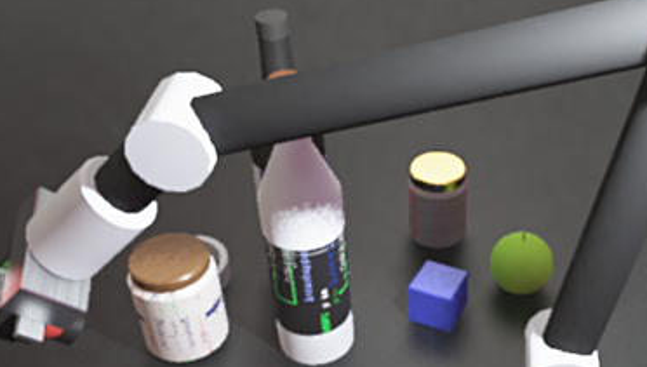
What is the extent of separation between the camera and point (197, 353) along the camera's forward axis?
883 mm

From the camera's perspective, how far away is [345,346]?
2.882ft

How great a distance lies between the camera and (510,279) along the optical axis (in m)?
0.897

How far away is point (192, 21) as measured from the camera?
1544 mm

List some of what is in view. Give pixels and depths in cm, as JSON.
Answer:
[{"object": "bottle", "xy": [306, 251], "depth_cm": 78.7}, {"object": "block", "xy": [439, 296], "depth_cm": 87.0}, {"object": "jar", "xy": [178, 296], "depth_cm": 83.8}]

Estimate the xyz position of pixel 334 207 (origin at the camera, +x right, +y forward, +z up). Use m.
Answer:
(0.011, 0.780, -0.022)

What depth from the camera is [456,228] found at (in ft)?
3.238

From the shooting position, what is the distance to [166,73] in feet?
4.582

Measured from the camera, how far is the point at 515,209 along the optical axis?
3.452 ft

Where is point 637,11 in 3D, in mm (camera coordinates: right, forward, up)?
(173, 472, 95)

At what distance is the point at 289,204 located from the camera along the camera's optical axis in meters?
0.764
